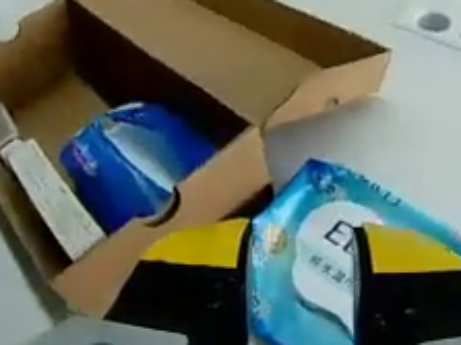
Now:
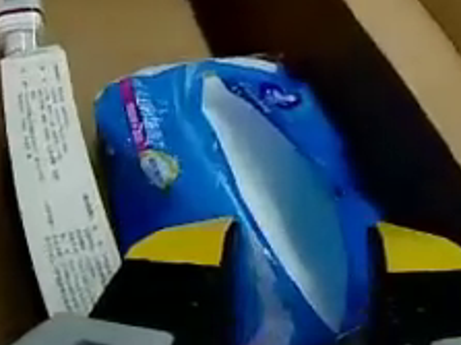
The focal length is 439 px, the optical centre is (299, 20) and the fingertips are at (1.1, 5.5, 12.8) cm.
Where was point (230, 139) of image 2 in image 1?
[122, 141]
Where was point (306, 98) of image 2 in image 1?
[156, 107]
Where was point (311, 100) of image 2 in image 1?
[158, 107]
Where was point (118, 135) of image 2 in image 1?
[72, 164]
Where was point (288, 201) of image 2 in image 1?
[154, 153]
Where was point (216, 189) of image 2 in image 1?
[118, 164]
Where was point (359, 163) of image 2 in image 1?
[191, 125]
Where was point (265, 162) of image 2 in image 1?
[140, 142]
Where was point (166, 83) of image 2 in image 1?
[87, 132]
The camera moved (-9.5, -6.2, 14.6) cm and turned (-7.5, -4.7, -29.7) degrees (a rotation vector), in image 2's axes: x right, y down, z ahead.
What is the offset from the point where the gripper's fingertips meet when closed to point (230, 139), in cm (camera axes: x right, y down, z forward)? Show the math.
In image 1: (122, 141)
Lens distortion: significant, but it mostly cancels in the depth
Without the rotation = (122, 141) rotated by (7.5, 4.7, 29.7) degrees = (143, -8)
Parallax in y = -8 - 139 = -147 px
Pixels from centre = -8 - 20 = -28 px
Depth = (focal length * move down - pixels from centre * move ahead) / parallax = (439 * (-6.2) - (-28) * 14.6) / (-147) = (-2721.8 - (-408.8)) / (-147) = -2313 / (-147) = 15.7 cm
Right of the camera ≈ -2.6 cm
Down from the camera ≈ 4.4 cm
From the fingertips = (right, down, depth) - fingertips = (-2.6, 4.4, 15.7) - (1.1, 5.5, 12.8) = (-3.7, -1.1, 2.9) cm
If I closed now, would that point be between the fingertips? no
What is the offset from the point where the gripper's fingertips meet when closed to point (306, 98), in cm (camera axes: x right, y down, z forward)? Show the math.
In image 1: (156, 107)
Lens distortion: too large to triangulate
Depth by eye ≈ 17.9 cm
Right of the camera = (x - centre x) * depth / focal length = (306 - 299) * 17.9 / 439 = 0.3 cm
Down from the camera = (y - centre y) * depth / focal length = (98 - 20) * 17.9 / 439 = 3.2 cm
From the fingertips = (right, down, depth) - fingertips = (0.3, 3.2, 17.9) - (1.1, 5.5, 12.8) = (-0.8, -2.3, 5.1) cm
If I closed now, would that point be between the fingertips? no
